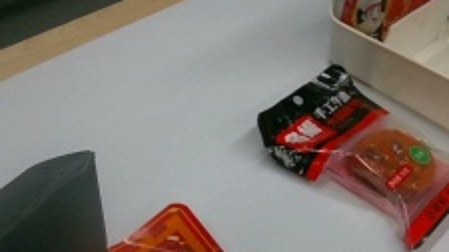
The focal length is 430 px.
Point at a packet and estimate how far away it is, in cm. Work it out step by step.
Position in the image: (330, 133)
Endpoints: (285, 98), (448, 211)
Span in the image = sqrt((448 - 285)**2 + (211 - 98)**2) = 198 px
Physical span ~ 15.0 cm
Depth = focal length * physical span / span in the image = 430 * 15.0 / 198 = 32.6 cm
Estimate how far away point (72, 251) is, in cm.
8.0
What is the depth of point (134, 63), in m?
0.402
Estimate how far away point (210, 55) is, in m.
0.417
